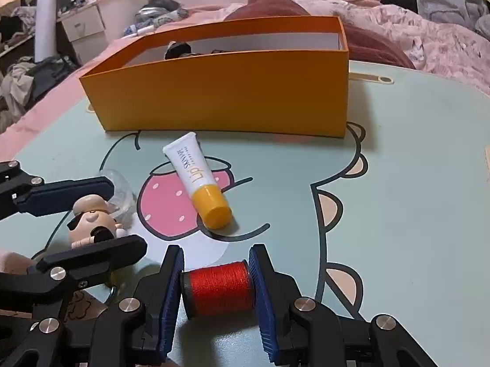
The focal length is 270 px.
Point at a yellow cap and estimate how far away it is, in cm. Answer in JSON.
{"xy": [210, 203], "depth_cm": 14.3}
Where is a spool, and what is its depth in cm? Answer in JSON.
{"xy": [217, 290], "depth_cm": 10.0}
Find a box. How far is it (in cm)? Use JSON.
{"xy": [278, 75], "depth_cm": 16.5}
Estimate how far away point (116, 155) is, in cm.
23.2
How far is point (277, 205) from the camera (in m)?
0.15
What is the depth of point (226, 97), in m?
0.19
